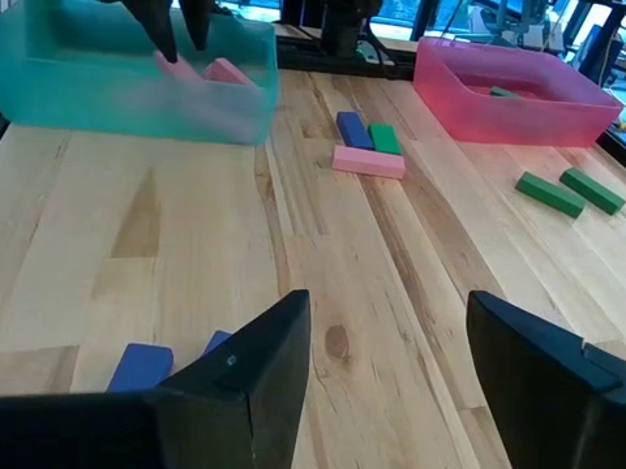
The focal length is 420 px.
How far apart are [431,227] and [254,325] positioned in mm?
330

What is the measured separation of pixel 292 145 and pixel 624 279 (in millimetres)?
357

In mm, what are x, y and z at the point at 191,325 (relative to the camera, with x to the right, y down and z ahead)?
(-78, 59, 284)

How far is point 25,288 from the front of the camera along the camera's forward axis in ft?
0.949

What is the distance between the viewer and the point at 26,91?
39.4cm

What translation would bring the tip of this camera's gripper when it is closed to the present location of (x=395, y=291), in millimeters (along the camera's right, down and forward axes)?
(42, 26, 219)

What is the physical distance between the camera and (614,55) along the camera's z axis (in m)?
2.980

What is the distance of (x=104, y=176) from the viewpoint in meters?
0.380

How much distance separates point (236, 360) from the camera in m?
0.070

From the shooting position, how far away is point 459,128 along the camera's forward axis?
517 millimetres

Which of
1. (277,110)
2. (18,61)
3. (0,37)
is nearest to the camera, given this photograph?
(18,61)

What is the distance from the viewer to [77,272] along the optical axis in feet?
0.993

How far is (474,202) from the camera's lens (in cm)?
43.0

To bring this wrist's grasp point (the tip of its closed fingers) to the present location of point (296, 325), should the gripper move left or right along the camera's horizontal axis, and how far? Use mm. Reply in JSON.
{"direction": "left", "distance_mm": 26}

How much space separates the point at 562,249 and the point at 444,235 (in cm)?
12.6

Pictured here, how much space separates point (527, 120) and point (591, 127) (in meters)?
0.112

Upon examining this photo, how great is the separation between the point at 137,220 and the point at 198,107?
0.130 m

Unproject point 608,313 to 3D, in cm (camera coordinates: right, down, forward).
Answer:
(25.5, 6.8, 33.8)

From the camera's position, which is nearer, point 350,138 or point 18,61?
point 18,61

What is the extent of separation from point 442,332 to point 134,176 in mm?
289

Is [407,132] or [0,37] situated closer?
[0,37]

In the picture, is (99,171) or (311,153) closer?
(99,171)

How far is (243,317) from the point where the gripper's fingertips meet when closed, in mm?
201

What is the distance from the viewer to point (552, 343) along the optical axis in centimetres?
7.1

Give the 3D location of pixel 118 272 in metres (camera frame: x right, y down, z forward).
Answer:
(-0.133, 0.026, 0.307)

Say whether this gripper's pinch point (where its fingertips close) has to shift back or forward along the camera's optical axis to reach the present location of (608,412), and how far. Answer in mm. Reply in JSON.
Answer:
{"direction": "back", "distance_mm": 54}

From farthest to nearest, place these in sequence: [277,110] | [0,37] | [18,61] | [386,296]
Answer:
1. [277,110]
2. [0,37]
3. [18,61]
4. [386,296]
